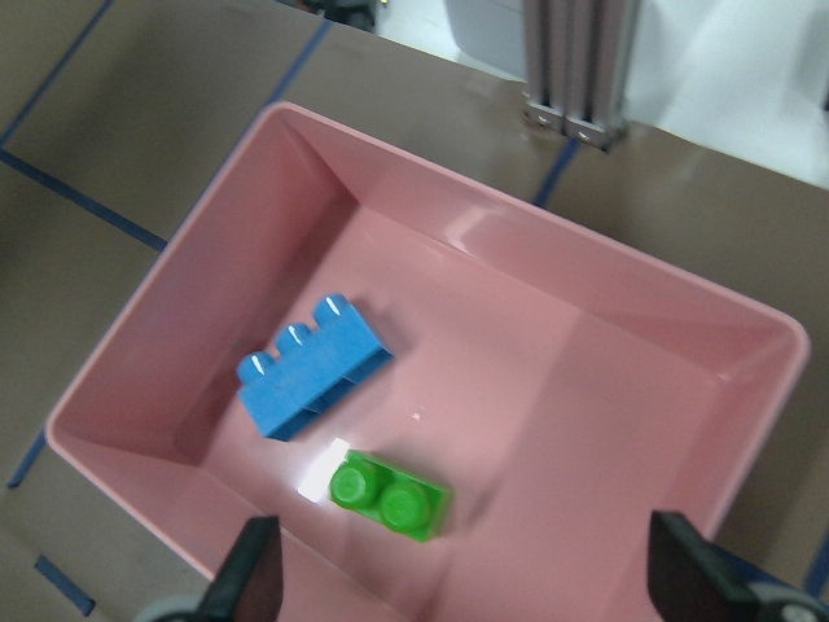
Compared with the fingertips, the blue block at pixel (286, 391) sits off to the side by 3.8 inches to the left.
